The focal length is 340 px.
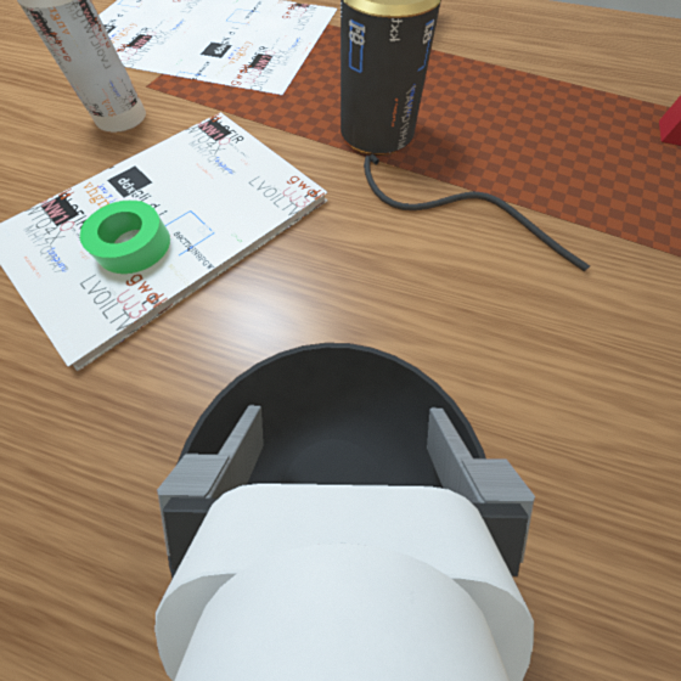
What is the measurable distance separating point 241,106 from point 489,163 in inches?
10.41

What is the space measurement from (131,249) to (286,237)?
4.47 inches

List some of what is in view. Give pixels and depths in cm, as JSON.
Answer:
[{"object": "book", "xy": [202, 217], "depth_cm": 28.1}, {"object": "can", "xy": [383, 71], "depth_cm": 26.2}, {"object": "bottle", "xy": [88, 60], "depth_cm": 29.3}]

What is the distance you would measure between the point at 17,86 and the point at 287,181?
1.160 feet

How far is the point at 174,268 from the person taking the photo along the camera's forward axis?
0.258 meters

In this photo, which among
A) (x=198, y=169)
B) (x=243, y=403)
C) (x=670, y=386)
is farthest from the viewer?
(x=198, y=169)

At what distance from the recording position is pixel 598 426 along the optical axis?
0.710 ft

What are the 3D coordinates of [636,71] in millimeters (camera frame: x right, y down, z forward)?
(347, -316, 398)

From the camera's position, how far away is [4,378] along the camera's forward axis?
229 mm

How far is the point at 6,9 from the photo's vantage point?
46.0cm

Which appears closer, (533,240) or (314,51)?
(533,240)

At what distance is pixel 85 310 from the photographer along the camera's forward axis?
242 mm

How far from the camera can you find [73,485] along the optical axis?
0.656ft

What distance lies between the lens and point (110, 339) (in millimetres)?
235

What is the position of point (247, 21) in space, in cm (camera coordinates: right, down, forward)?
(-12.2, -41.9, 44.6)

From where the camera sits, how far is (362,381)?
200 millimetres

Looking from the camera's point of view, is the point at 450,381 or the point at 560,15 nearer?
the point at 450,381

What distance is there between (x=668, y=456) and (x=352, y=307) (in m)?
0.220
